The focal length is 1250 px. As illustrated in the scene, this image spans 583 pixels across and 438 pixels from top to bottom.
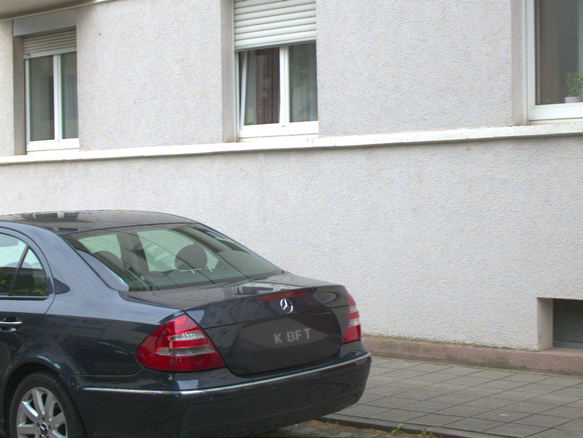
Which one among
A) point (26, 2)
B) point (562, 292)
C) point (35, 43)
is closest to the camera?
point (562, 292)

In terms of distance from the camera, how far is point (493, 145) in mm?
9614

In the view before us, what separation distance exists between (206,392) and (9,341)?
1.35 metres

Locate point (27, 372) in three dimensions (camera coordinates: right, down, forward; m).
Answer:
(-1.50, 0.87, 7.07)

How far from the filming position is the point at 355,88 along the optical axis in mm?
10620

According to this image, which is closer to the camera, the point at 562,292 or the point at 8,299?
the point at 8,299

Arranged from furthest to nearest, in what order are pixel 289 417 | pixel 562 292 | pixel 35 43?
1. pixel 35 43
2. pixel 562 292
3. pixel 289 417

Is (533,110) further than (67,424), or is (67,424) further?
(533,110)

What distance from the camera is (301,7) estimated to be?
11232mm

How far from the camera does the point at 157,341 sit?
629 centimetres

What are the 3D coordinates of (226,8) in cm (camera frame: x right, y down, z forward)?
(-60, -195, 1167)

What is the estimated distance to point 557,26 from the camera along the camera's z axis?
33.3 ft

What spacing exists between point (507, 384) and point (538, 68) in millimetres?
2383

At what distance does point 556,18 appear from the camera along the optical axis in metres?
10.1

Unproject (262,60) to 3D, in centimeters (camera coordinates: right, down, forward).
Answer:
(-28, -152, 1208)

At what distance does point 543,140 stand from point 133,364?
4.20m

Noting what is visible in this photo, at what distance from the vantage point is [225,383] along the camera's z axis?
651 cm

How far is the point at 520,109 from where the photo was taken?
9.49 metres

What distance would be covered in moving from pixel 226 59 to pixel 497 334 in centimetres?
380

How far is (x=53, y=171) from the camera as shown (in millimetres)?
13651

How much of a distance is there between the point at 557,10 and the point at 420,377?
10.3ft

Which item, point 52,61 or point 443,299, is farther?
point 52,61

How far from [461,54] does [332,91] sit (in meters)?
1.34
